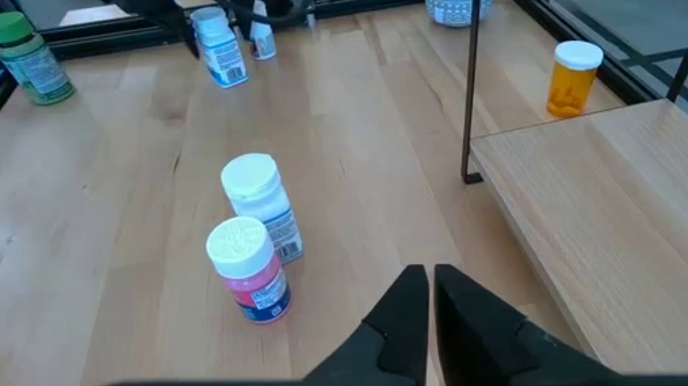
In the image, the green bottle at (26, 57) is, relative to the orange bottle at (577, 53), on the left.
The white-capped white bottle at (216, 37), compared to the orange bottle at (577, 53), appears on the left side in the image.
